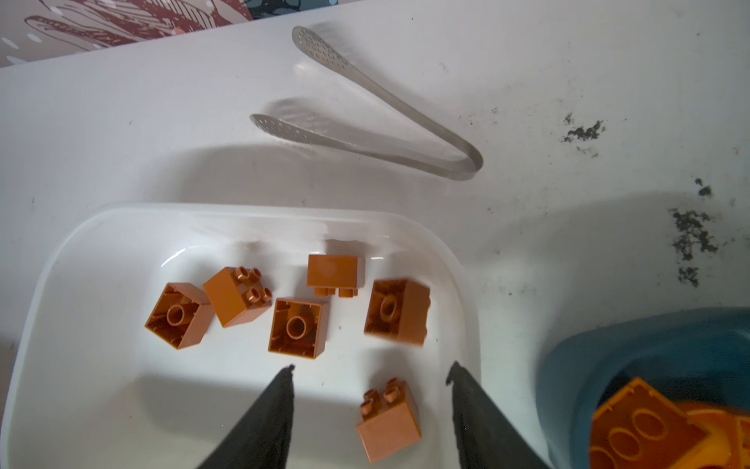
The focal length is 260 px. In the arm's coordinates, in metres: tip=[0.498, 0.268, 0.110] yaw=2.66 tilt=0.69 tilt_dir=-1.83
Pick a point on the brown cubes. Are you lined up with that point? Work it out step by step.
Brown cubes: at (298, 326)
Going straight down, the gripper lands at: (391, 343)
Error right in the image ≈ -0.063 m
Error up in the image ≈ 0.008 m
Image right, in the arm's axes = (cos(yaw), sin(yaw)) = (cos(2.66), sin(2.66)) = (-0.886, 0.463)
Image up, in the arm's axes = (-sin(yaw), cos(yaw)) = (-0.463, -0.886)
Move = error right × image right + error up × image up = -0.063 × (-0.886, 0.463) + 0.008 × (-0.463, -0.886) = (0.052, -0.036) m
Target = tip + move = (0.498, 0.268) + (0.052, -0.036) = (0.550, 0.232) m
Distance to move = √(0.052² + (-0.036)²) = 0.063 m
Lined up (within 0.02 m)? 0.063 ≥ 0.02, so no
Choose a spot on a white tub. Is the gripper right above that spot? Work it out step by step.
White tub: at (81, 243)
Going straight down, the gripper lands at: (391, 343)
Error right in the image ≈ -0.182 m
Error up in the image ≈ 0.056 m
Image right, in the arm's axes = (cos(yaw), sin(yaw)) = (cos(2.66), sin(2.66)) = (-0.886, 0.463)
Image up, in the arm's axes = (-sin(yaw), cos(yaw)) = (-0.463, -0.886)
Move = error right × image right + error up × image up = -0.182 × (-0.886, 0.463) + 0.056 × (-0.463, -0.886) = (0.135, -0.134) m
Target = tip + move = (0.498, 0.268) + (0.135, -0.134) = (0.633, 0.134) m
Distance to move = √(0.135² + (-0.134)²) = 0.190 m
Lined up (within 0.02 m)? 0.190 ≥ 0.02, so no
